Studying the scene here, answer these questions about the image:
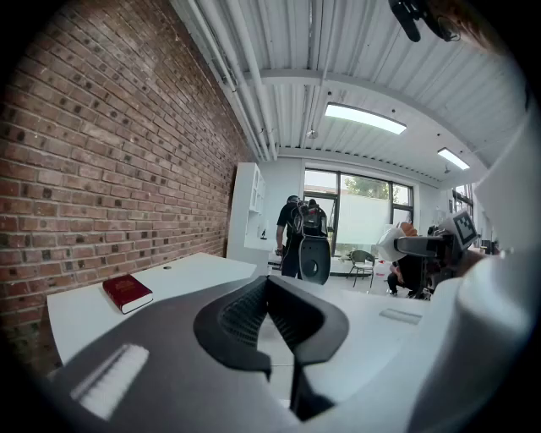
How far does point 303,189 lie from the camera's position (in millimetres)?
2877

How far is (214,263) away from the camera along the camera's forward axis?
3.240 feet

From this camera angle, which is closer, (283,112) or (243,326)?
(243,326)

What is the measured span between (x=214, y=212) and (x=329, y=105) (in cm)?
187.7

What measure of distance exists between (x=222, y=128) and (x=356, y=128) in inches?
90.96

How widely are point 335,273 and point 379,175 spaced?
2.895 m

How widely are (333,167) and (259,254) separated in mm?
2828

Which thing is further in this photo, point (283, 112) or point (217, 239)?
point (283, 112)

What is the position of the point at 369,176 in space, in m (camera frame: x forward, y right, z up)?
(2.978, 2.872, 1.110)

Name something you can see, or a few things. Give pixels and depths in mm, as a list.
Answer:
- table [195,275]: 730 mm

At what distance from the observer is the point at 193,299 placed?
6.3cm

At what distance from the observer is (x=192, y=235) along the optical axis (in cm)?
105.9

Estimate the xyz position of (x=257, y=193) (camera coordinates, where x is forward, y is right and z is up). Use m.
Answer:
(2.012, -0.177, 0.355)

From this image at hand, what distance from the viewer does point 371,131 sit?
5.722 ft

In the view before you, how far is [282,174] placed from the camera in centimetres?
291.3

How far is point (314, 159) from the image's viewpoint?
2890 millimetres

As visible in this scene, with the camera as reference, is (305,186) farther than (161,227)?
Yes

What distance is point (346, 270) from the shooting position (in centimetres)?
259.2
